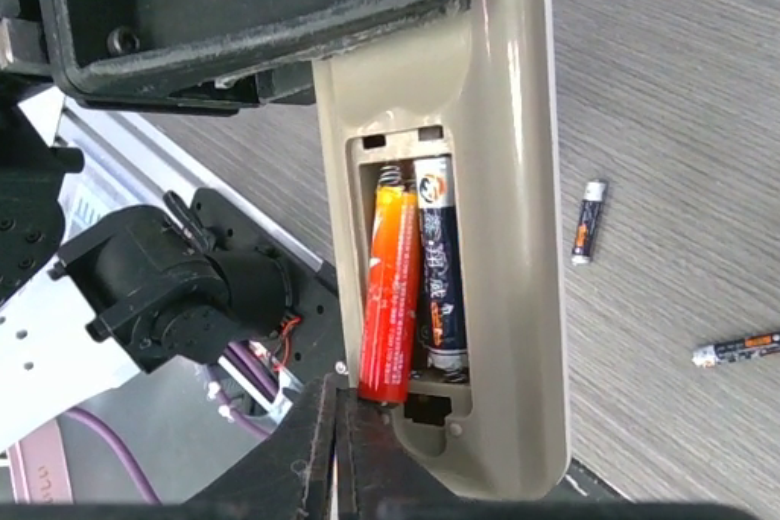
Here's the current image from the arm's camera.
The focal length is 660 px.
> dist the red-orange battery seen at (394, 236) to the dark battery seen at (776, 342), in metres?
approximately 0.240 m
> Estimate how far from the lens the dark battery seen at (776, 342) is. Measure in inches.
approximately 11.3 in
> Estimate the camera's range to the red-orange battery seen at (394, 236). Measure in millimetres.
approximately 130 mm
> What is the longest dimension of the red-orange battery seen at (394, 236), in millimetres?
approximately 45 mm
